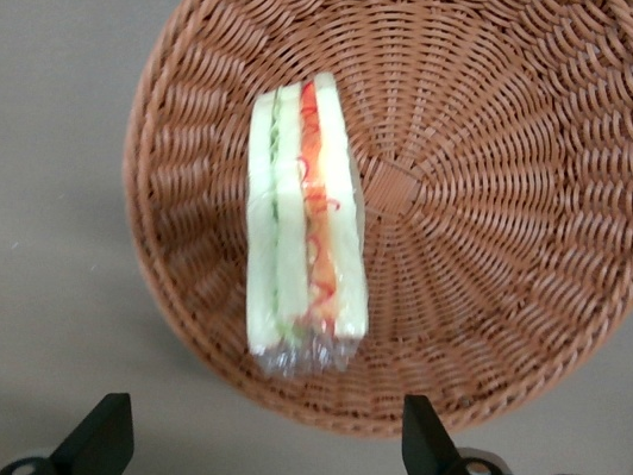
**Question:** Does this frame include the basket? Reply YES or NO.
**Answer:** YES

**Question:** From where this photo was taken, how far away is pixel <602, 127>? Tell me briefly.
**Answer:** I'd say 26.1 cm.

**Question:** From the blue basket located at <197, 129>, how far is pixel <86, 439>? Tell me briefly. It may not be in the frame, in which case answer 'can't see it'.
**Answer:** can't see it

